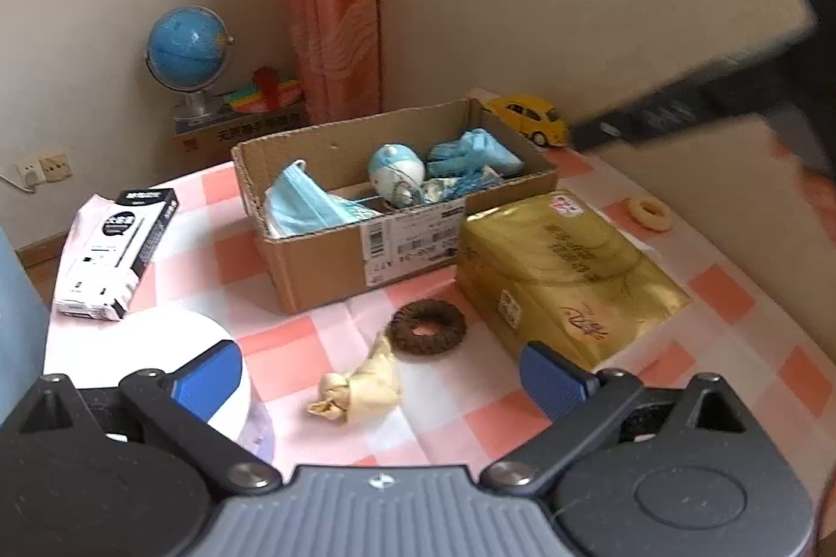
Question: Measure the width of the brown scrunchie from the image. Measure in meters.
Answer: ~0.050 metres

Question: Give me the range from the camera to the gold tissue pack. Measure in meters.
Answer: ~0.243 metres

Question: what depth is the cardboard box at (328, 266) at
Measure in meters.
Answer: ~0.281 metres

